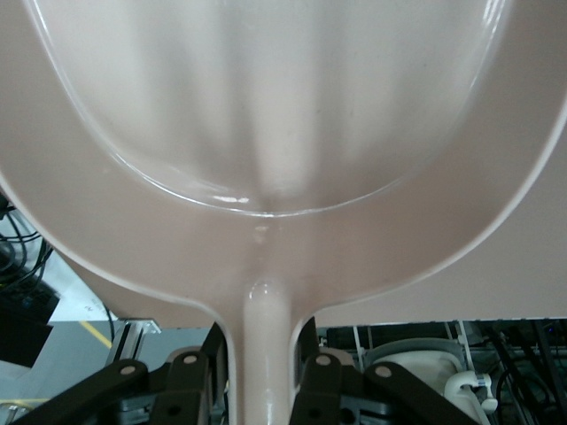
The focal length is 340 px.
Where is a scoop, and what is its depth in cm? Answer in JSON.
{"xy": [259, 164], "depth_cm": 17.8}
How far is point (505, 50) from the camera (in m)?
0.139
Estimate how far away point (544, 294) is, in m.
0.533
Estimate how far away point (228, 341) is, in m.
0.134
